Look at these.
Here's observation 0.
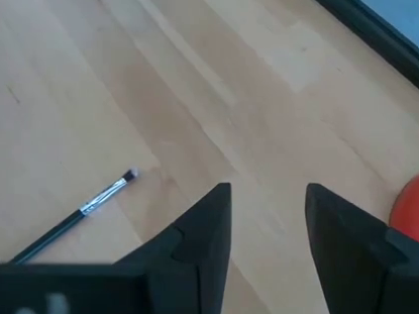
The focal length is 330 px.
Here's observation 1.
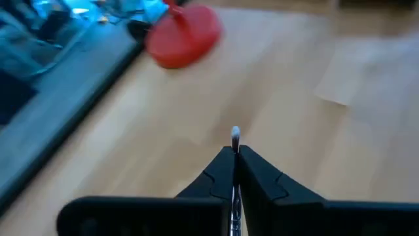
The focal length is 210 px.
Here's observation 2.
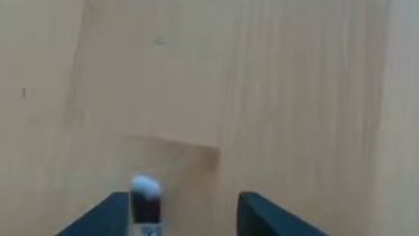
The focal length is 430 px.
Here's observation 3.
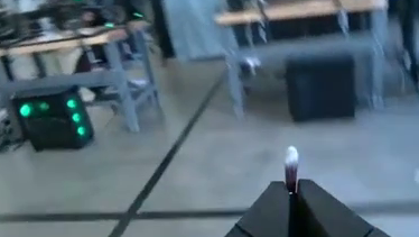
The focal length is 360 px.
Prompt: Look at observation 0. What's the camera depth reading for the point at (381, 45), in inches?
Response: 12.3

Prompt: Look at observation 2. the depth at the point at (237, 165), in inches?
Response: 5.5

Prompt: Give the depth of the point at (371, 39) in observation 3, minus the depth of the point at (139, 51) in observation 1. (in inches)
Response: 85.0

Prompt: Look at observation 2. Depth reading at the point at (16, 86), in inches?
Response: 5.2

